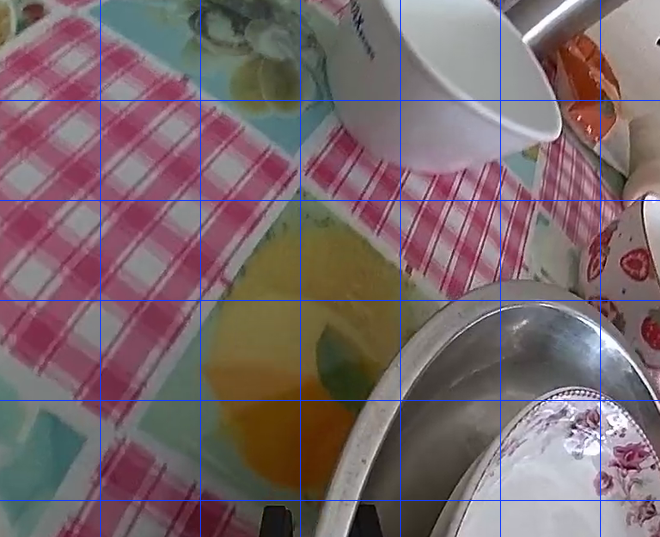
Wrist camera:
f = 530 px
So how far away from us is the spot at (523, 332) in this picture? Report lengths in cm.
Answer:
16.1 cm.
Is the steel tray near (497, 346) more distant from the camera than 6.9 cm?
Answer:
Yep.
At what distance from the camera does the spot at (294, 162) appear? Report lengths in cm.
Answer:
21.6 cm.
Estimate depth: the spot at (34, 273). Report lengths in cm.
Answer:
14.1 cm.
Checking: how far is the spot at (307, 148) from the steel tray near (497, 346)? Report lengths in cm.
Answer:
11.7 cm.
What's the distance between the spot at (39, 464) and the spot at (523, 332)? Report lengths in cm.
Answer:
15.0 cm.
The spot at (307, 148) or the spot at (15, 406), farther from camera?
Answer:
The spot at (307, 148).
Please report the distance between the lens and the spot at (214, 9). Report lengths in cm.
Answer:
23.4 cm.
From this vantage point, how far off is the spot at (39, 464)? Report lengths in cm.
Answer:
11.9 cm.
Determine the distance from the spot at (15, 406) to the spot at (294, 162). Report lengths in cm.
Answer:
14.1 cm.
